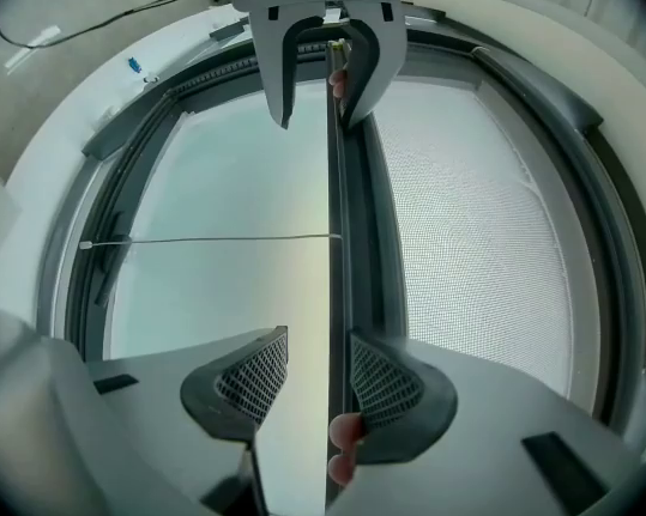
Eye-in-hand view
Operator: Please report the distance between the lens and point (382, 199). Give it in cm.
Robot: 11.8
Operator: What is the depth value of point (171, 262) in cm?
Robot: 21.8
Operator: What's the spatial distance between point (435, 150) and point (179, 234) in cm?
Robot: 41.0
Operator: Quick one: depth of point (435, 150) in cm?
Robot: 22.0
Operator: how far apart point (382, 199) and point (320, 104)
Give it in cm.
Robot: 29.5
